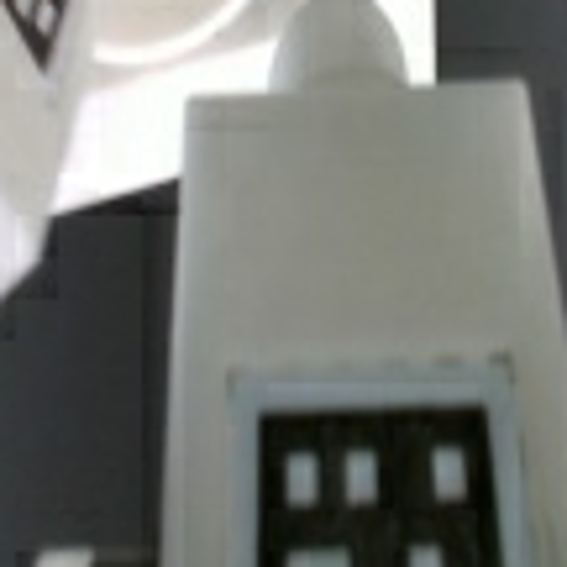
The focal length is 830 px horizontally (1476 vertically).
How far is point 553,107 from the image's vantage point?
10.69 inches

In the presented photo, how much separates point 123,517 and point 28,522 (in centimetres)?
3.4

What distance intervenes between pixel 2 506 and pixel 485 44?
198 mm

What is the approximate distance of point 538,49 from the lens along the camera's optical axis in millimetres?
262

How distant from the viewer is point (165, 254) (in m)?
0.28

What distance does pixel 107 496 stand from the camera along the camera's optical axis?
12.58 inches

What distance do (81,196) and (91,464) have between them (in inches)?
3.67

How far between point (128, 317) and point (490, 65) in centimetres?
13.1

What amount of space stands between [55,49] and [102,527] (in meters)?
0.17

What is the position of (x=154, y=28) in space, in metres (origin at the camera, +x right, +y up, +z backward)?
(-0.035, 0.039, -0.223)

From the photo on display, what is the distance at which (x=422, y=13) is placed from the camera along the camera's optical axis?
0.22 metres

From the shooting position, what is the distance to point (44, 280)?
279 mm

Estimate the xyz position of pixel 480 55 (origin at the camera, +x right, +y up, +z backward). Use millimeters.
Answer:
(63, 41, -261)

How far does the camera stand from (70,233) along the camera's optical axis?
27.2cm

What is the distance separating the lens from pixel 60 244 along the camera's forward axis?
274 mm

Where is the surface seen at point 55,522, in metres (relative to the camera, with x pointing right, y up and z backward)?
(-0.086, -0.050, -0.322)

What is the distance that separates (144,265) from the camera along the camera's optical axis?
280 mm
